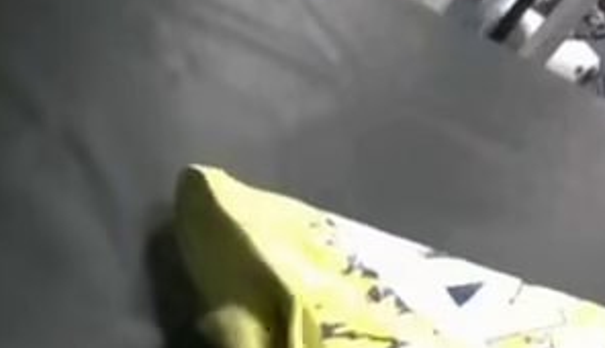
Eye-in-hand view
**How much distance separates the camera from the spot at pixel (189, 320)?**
Roughly 24.2 centimeters from the viewpoint.

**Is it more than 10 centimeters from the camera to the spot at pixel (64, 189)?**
yes

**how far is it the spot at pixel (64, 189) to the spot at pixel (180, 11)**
Around 17.5 centimeters.

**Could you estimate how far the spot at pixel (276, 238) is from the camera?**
The camera is 27.4 centimeters from the spot at pixel (276, 238).

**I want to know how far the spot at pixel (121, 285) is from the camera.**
About 23.1 centimeters from the camera.

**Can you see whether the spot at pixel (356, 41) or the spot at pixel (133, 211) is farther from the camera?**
The spot at pixel (356, 41) lies farther out.

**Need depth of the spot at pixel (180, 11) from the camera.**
I'd say 39.1 centimeters.

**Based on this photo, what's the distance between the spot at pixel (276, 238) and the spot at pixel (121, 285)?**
Best guess: 6.9 centimeters.

